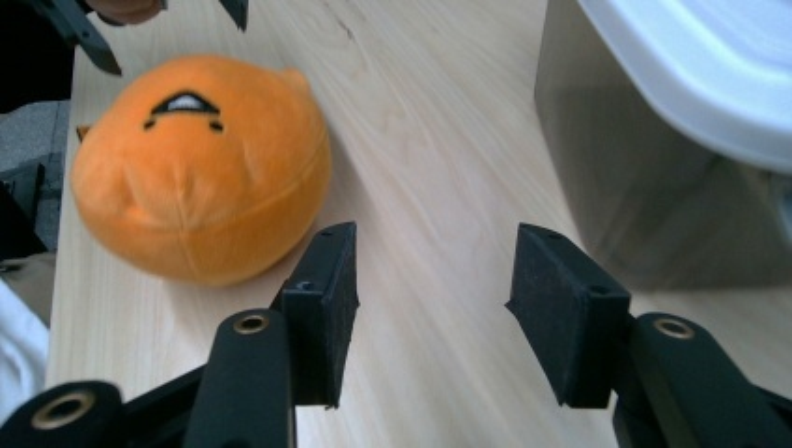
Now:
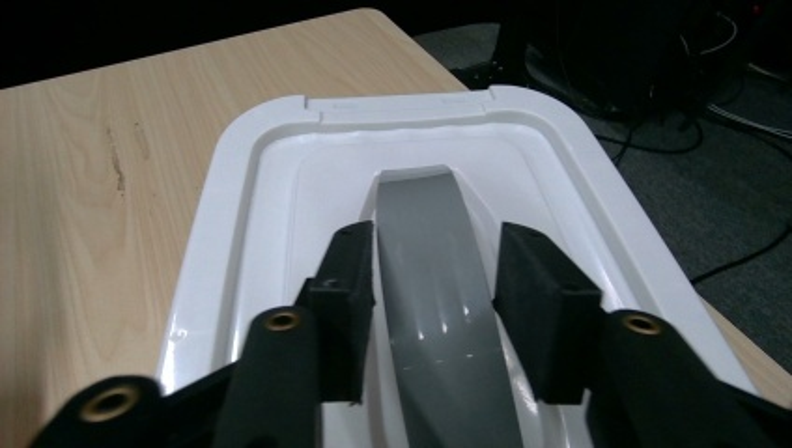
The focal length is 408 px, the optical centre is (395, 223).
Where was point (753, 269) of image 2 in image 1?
out of view
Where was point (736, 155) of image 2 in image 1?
out of view
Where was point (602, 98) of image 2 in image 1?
hidden
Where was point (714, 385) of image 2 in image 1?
on the gripper
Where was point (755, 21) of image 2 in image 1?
out of view
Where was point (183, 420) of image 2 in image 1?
on the gripper
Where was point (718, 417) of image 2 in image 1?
on the gripper
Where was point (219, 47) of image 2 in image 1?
out of view
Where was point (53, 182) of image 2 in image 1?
[297, 34]
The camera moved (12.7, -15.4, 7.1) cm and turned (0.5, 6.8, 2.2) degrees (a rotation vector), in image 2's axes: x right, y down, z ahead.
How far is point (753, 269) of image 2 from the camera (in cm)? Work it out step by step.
Same point in image 1: out of view, so can't triangulate
Depth ≈ 113.8 cm
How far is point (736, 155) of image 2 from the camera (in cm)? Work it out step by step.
Same point in image 1: out of view, so can't triangulate
Depth ≈ 143.5 cm
